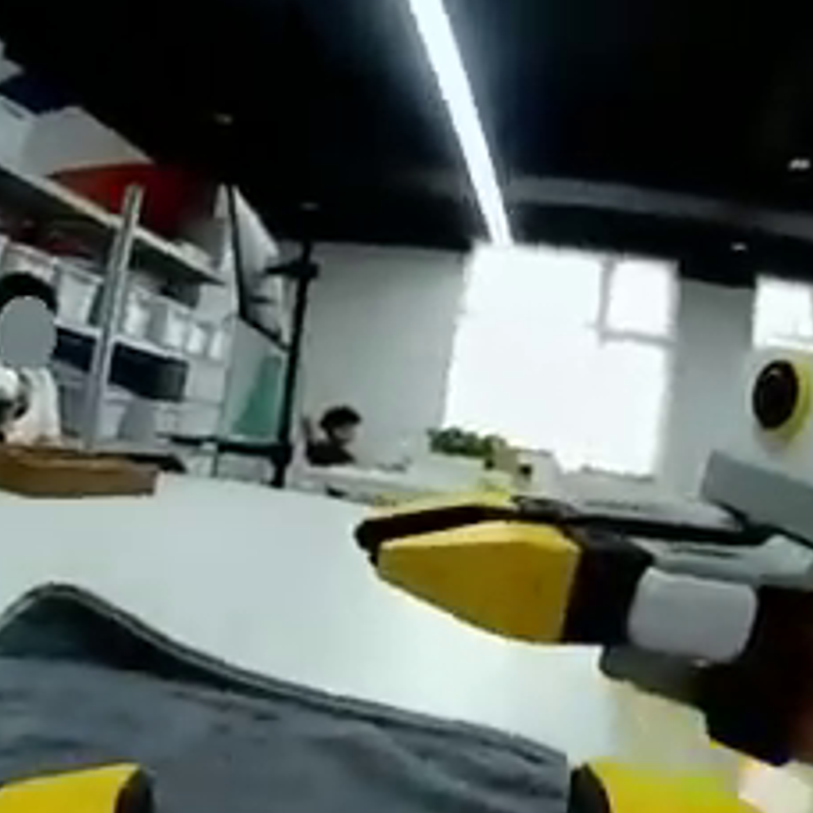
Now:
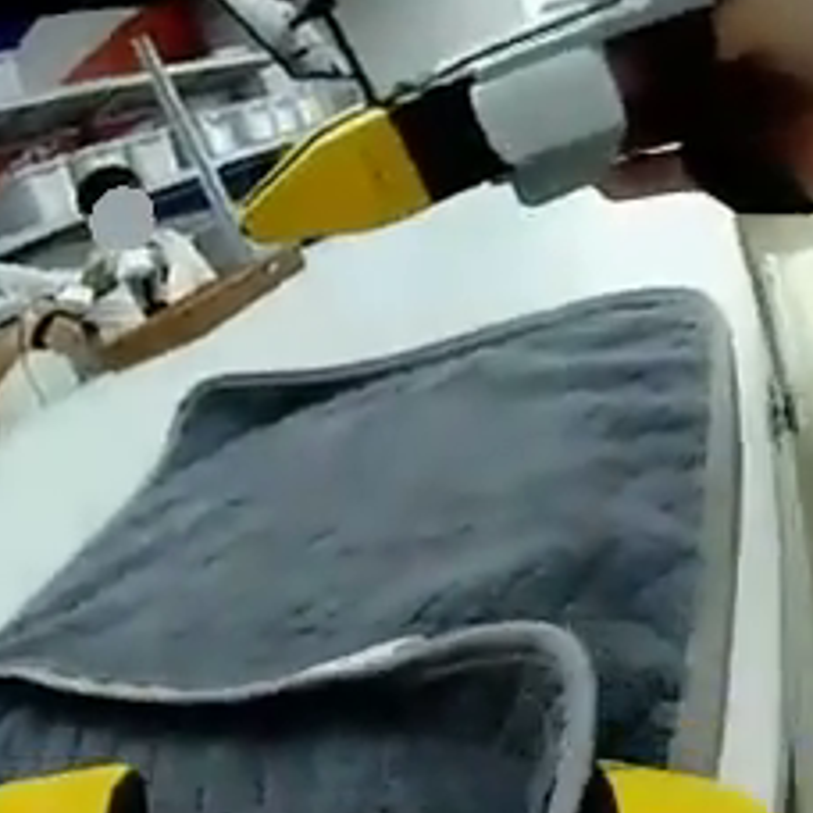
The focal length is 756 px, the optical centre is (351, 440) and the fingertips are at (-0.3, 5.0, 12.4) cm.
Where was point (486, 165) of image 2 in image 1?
[608, 629]
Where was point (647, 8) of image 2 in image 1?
[800, 575]
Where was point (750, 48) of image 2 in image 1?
out of view
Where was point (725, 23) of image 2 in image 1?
out of view
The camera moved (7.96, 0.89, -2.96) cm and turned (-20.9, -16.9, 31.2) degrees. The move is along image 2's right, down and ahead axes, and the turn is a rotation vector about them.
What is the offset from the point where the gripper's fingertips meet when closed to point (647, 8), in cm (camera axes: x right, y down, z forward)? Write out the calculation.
In image 1: (800, 575)
Lens distortion: too large to triangulate
Estimated depth ~ 14.7 cm
Right of the camera ~ 7.0 cm
Down from the camera ~ -10.2 cm
From the fingertips = (right, down, depth) - fingertips = (7.0, -10.2, 14.7) - (-0.3, 5.0, 12.4) = (7.3, -15.2, 2.3) cm
Between the fingers? no
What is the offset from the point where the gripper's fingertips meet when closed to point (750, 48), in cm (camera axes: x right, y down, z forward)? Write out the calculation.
In image 1: out of view, so can't triangulate
Estimated depth ~ 15.2 cm
Right of the camera ~ 10.1 cm
Down from the camera ~ -9.9 cm
From the fingertips = (right, down, depth) - fingertips = (10.1, -9.9, 15.2) - (-0.3, 5.0, 12.4) = (10.4, -14.9, 2.8) cm
Between the fingers? no
